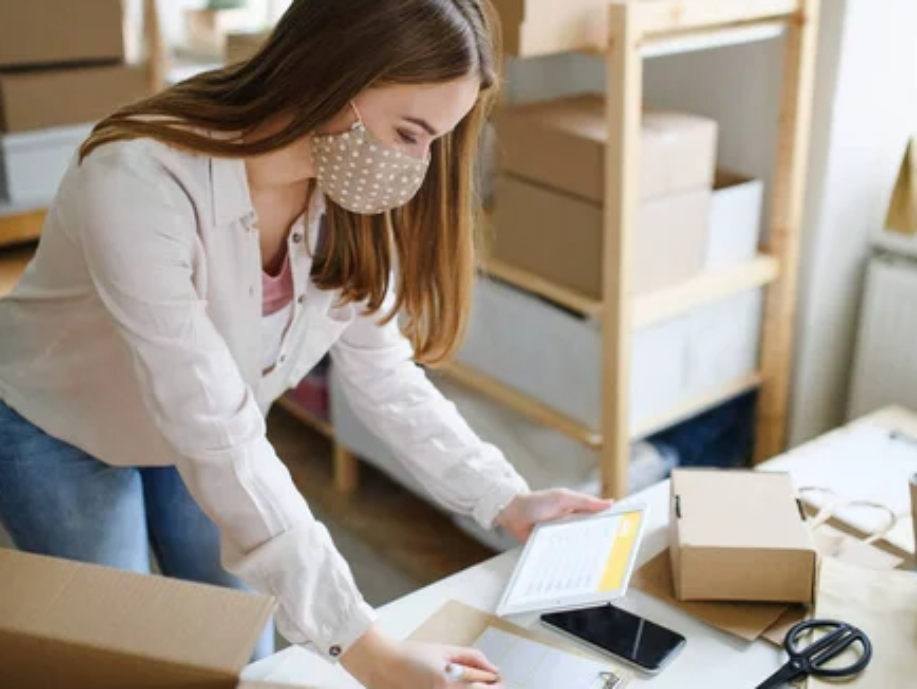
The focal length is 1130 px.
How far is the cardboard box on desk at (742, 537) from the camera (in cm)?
119.6
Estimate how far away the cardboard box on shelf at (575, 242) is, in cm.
190.9
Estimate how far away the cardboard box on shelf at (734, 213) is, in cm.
202.9
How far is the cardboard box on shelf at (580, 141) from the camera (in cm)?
186.9
